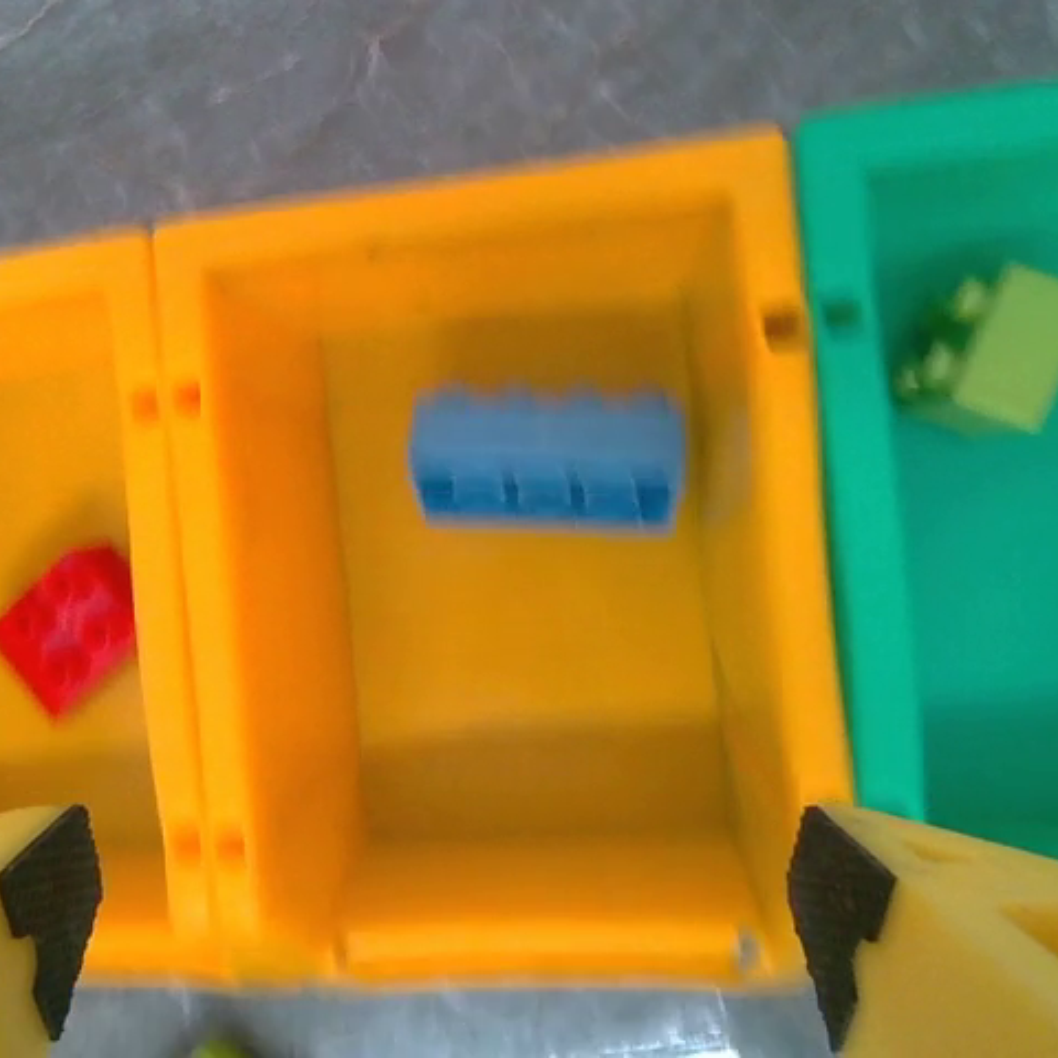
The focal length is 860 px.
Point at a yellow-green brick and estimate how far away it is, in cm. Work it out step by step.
Position in the image: (999, 349)
Edges: (989, 422), (1055, 278)
Size in pixels = √((1055 − 989)² + (422 − 278)²) = 158 px
True size ≈ 3.3 cm
Distance = focal length × true size / size in pixels = 860 × 3.3 / 158 = 18.0 cm
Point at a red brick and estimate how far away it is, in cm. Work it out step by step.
Position in the image: (62, 627)
Edges: (38, 582), (115, 667)
Size in pixels = √((115 − 38)² + (667 − 582)²) = 115 px
True size ≈ 3.1 cm
Distance = focal length × true size / size in pixels = 860 × 3.1 / 115 = 23.2 cm
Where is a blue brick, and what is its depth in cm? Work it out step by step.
Position in the image: (545, 457)
Edges: (408, 458), (684, 463)
Size in pixels = √((684 − 408)² + (463 − 458)²) = 276 px
True size ≈ 6.3 cm
Distance = focal length × true size / size in pixels = 860 × 6.3 / 276 = 19.6 cm
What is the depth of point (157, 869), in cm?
23.7
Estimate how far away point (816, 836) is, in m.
0.088
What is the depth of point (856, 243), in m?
0.147
